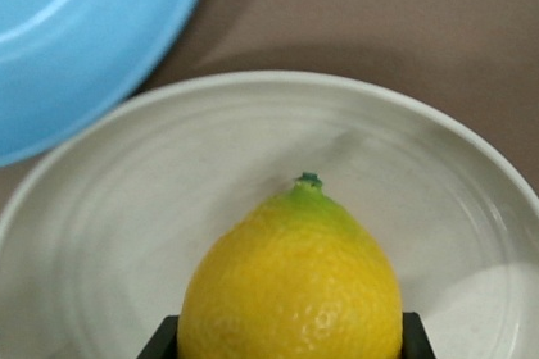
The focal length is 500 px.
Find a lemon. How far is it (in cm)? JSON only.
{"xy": [289, 335], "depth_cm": 12.0}
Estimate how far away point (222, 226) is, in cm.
17.6
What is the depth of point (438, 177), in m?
0.17
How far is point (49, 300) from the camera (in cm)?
17.9
